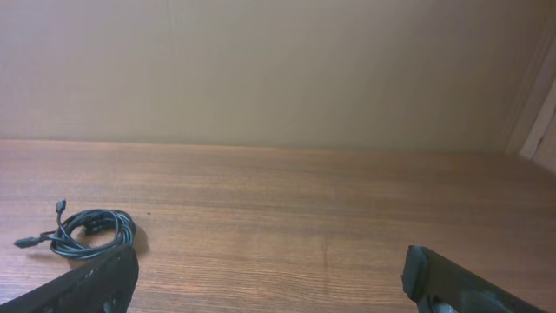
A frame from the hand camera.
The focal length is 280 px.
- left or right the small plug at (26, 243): Left.
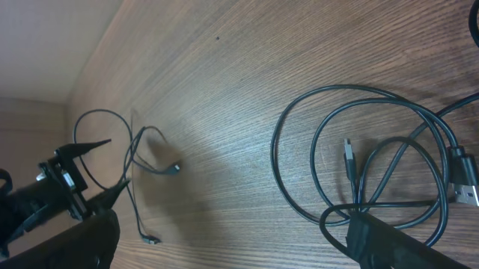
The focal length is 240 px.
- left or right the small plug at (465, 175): Right.
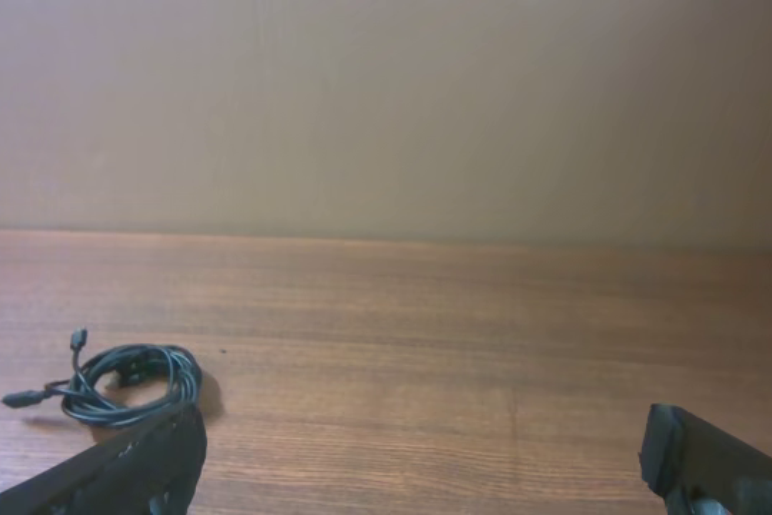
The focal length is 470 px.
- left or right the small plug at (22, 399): Left.
